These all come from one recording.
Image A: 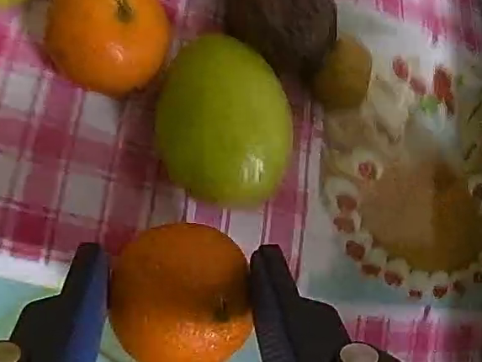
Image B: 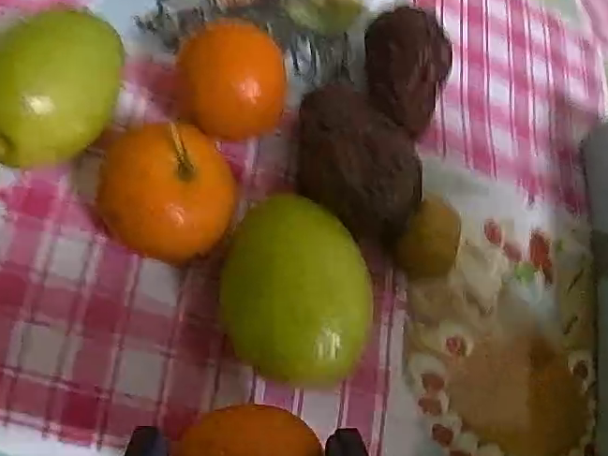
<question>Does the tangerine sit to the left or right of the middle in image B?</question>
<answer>left</answer>
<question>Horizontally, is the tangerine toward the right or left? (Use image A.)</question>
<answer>left</answer>
